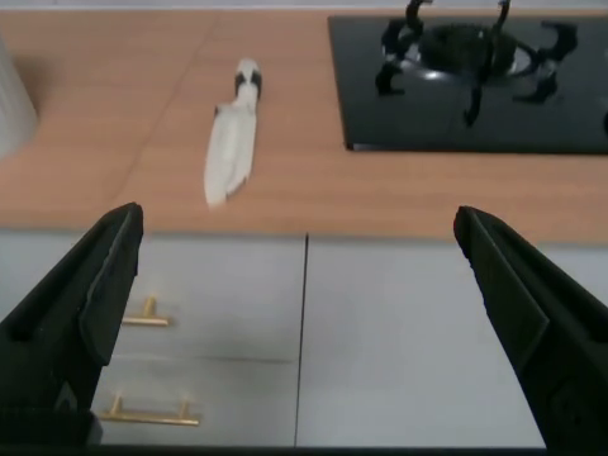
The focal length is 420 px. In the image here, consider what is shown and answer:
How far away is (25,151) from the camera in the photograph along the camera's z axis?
0.384 meters

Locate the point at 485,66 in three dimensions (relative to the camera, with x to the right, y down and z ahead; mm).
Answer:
(214, -192, 505)

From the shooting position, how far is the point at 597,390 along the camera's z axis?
0.255 ft

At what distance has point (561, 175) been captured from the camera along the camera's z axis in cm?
37.9

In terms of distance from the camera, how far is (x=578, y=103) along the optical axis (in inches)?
18.15

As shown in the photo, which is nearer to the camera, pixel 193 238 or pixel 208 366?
pixel 193 238

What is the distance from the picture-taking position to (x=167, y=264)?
0.366m

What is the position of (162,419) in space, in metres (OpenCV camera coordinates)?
(-0.201, 0.272, 0.568)

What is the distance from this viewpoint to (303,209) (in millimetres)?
341

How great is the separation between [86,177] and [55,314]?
32.2cm

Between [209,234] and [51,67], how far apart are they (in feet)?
1.183

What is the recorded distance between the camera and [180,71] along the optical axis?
1.623 feet

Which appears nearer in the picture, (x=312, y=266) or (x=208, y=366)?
(x=312, y=266)

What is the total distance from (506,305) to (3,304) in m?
0.488

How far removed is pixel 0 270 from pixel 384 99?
426 mm

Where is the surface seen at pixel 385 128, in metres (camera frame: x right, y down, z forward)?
(0.080, -0.099, 0.416)

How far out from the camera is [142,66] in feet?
1.650

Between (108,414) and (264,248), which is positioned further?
(108,414)

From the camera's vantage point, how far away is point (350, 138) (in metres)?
0.400

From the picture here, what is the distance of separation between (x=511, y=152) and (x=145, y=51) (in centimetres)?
45.5

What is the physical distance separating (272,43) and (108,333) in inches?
20.68
